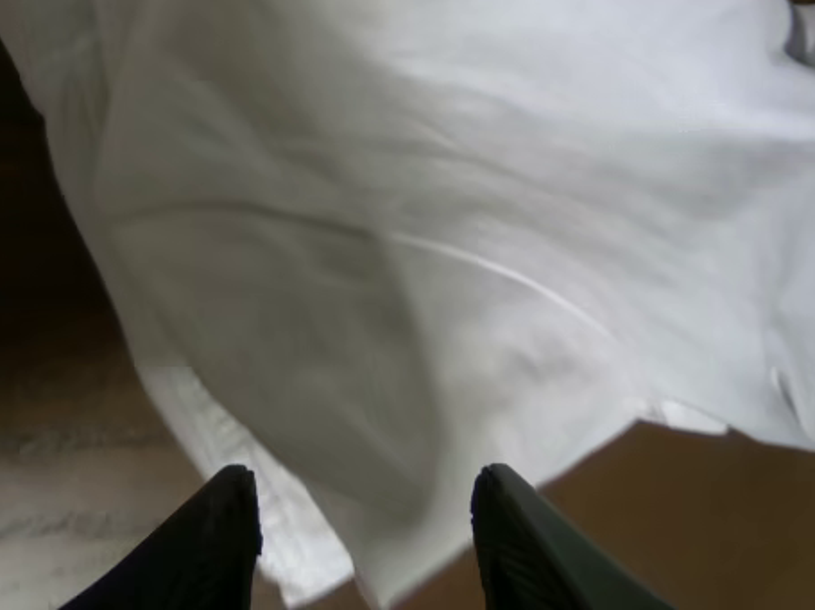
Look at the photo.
<question>How far is the fingertip position from the white cloth near (484, 201)? Answer in cm. Roughly is fine. Don't use digits.</question>
<answer>Nine centimetres.</answer>
